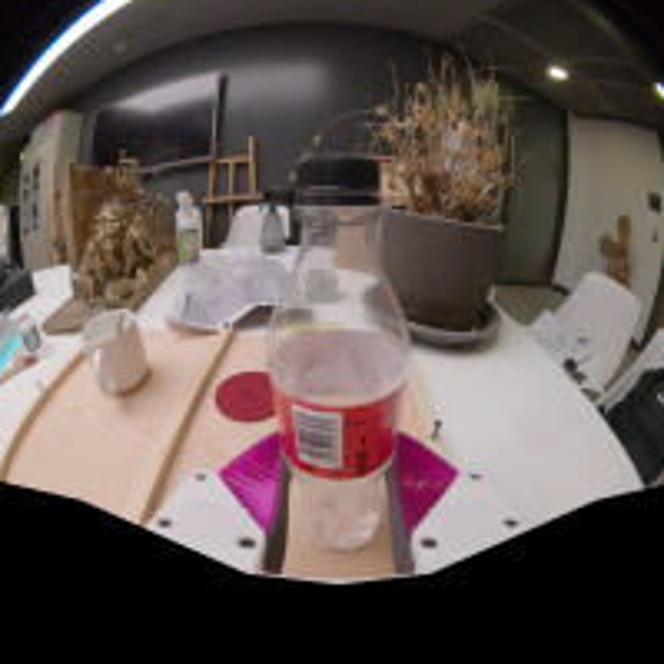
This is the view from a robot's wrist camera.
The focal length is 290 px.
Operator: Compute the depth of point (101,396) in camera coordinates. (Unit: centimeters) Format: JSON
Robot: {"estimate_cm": 29.5}
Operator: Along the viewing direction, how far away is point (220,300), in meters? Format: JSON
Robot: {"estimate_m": 0.571}
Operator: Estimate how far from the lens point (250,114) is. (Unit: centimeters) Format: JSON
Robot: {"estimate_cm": 182.1}
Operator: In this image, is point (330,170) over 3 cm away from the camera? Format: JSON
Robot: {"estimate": true}
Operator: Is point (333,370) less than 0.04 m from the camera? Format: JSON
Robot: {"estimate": false}
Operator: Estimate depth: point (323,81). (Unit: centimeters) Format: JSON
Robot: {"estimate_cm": 172.5}
